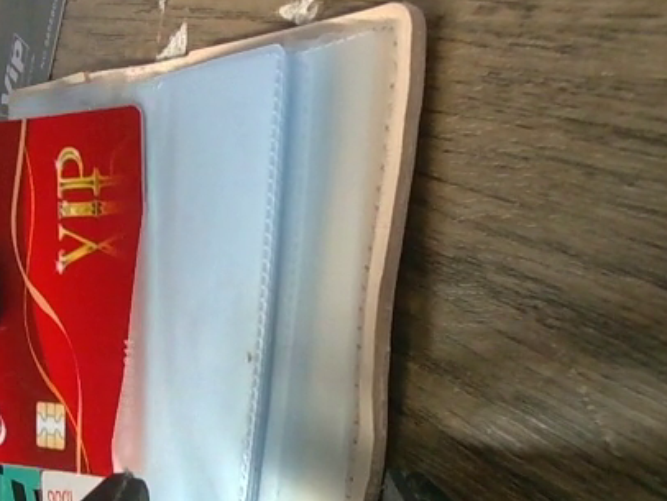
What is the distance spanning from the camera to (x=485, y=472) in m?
0.090

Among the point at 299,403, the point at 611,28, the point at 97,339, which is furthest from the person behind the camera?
the point at 97,339

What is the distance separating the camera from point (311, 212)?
100 mm

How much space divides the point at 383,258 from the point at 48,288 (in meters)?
0.088

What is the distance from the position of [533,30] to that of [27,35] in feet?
0.577

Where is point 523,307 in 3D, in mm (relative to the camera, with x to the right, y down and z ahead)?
(24, 8, 86)

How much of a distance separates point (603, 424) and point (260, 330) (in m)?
0.052

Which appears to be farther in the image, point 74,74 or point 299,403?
point 74,74

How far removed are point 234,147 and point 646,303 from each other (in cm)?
6.7

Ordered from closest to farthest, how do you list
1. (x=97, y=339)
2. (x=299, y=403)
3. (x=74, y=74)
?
(x=299, y=403)
(x=97, y=339)
(x=74, y=74)

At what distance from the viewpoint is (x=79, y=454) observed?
0.142 metres

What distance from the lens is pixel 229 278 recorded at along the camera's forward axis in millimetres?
112

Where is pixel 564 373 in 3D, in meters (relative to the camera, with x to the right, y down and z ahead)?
(0.028, 0.015, 0.083)

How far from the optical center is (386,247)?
0.312 feet

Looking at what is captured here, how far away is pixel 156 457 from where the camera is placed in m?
0.127

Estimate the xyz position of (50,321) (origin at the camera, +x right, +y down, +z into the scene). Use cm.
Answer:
(-6.6, 1.6, 14.3)

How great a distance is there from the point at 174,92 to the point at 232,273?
0.132ft

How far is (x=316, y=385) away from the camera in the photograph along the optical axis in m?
0.101

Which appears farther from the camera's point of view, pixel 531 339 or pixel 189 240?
pixel 189 240

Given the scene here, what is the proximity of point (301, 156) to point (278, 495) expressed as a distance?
0.056 meters

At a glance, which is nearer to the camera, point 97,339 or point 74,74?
point 97,339

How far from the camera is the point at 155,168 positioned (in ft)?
0.427

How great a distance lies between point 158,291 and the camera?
5.07 inches
